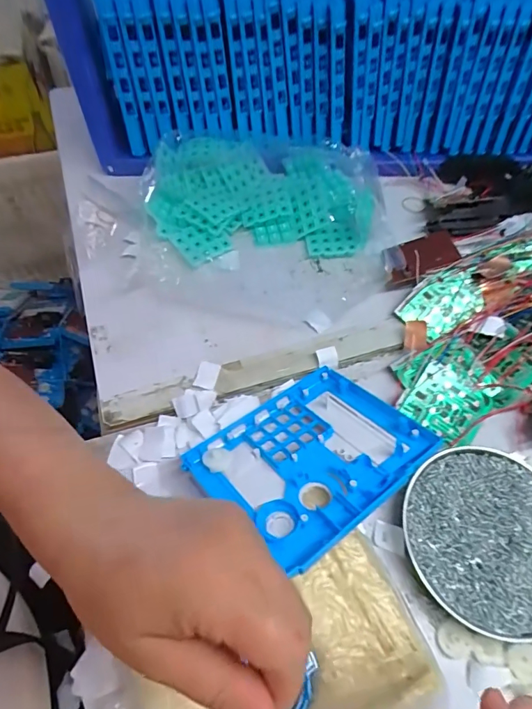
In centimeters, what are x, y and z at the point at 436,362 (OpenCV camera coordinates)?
(16.2, 0.8, 40.0)

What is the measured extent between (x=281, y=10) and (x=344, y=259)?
0.26m

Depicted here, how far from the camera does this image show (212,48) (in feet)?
1.49

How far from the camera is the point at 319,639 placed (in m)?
0.29

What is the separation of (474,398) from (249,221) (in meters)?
0.31

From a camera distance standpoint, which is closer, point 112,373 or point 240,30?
point 112,373

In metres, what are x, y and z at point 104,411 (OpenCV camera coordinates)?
(-0.144, 0.051, 0.378)

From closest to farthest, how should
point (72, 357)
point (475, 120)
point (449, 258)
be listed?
point (449, 258)
point (475, 120)
point (72, 357)

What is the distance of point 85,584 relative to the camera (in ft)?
0.60

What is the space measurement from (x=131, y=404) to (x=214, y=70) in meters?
0.37

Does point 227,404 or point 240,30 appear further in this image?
point 240,30

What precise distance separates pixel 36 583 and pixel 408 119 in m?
0.63

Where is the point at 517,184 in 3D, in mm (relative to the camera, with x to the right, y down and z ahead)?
(331, -224, 559)

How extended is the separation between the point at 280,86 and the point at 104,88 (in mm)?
196

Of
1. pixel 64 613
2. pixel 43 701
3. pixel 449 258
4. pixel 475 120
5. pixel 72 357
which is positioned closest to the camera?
pixel 43 701

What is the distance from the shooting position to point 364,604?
0.30 m

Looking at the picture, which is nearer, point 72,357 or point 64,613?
point 64,613

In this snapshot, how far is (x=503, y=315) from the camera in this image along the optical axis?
41.6 centimetres

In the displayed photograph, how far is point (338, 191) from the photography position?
48.9cm

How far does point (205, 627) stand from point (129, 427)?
0.24 m

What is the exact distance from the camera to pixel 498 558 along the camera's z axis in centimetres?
31.7

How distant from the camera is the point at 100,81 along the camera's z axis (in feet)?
1.30

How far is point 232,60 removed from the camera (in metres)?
0.46
